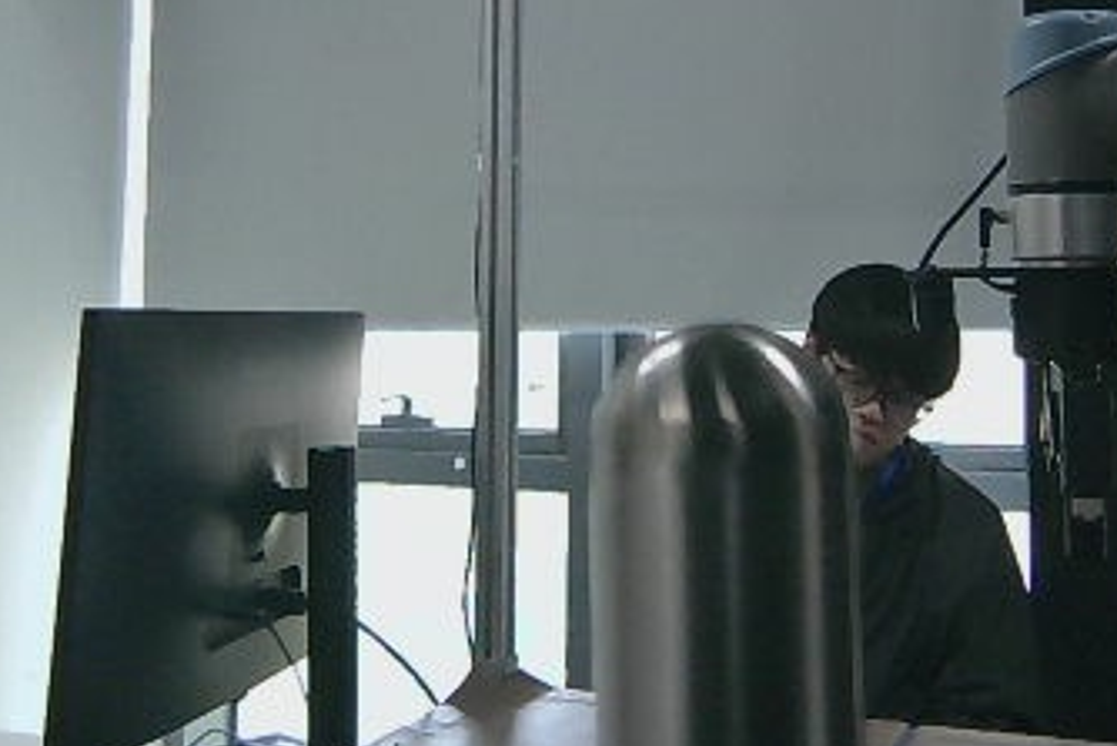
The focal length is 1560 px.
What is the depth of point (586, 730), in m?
1.28
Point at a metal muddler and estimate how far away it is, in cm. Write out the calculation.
Position in the image: (727, 480)
Opposite edges: (598, 659), (855, 649)
Span in the image = sqrt((855 - 598)**2 + (659 - 649)**2) = 257 px
True span ~ 2.1 cm
Distance = focal length * true span / span in the image = 1560 * 2.1 / 257 = 12.7 cm
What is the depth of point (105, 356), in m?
1.09
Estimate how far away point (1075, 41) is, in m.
0.91
